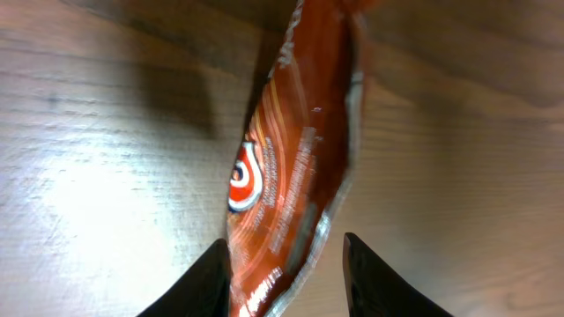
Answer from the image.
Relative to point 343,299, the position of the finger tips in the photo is higher.
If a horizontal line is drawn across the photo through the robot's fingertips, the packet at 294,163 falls above it.
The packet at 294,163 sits 37 mm from the gripper's fingertips.
